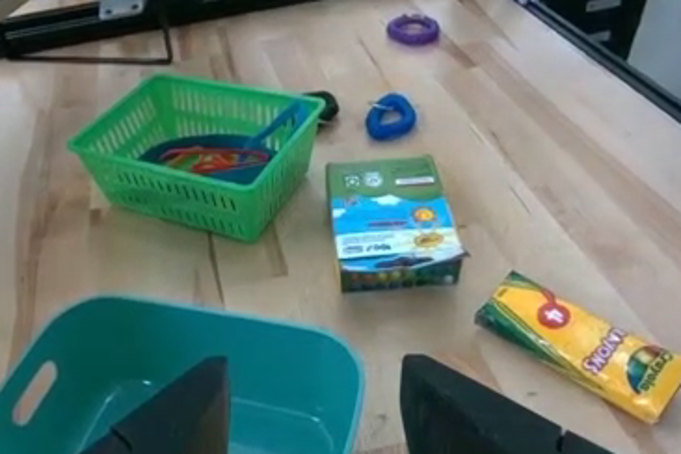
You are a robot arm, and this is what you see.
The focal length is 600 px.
Tell me the sideways distance I'd have to cover to line up with the yellow crayon packet located at [637, 374].
16.4 cm to the right
Tell me the sideways distance I'd have to cover to line up with the crayon box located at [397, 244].
6.6 cm to the right
Tell me the sideways distance I'd have to cover to line up with the teal bin located at [120, 343].
8.4 cm to the left
Would a 9.5 cm advance of the TCP along its approach vector fall short of the teal bin located at [120, 343]? Reply YES or NO.
YES
How far must the jaws travel forward to reach the level of the crayon box?
about 23.7 cm
